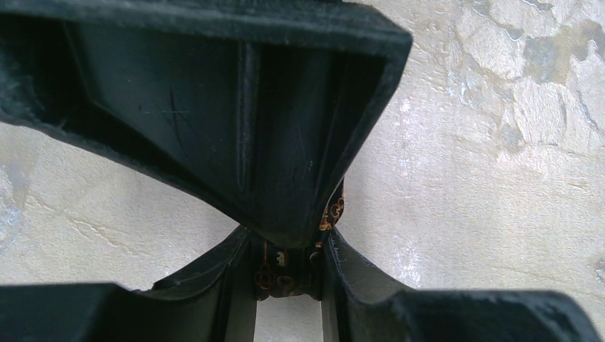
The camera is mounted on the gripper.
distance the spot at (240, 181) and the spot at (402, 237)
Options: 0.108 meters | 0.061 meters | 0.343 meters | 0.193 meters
0.108 meters
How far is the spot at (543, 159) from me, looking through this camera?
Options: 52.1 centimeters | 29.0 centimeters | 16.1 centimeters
16.1 centimeters
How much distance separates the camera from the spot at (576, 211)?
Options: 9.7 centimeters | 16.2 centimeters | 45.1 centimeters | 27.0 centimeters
16.2 centimeters
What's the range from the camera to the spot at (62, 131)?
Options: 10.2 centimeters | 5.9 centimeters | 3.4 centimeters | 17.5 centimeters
5.9 centimeters
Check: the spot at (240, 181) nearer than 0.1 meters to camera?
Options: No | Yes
Yes
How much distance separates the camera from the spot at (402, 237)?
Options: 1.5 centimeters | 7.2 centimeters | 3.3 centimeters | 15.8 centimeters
15.8 centimeters
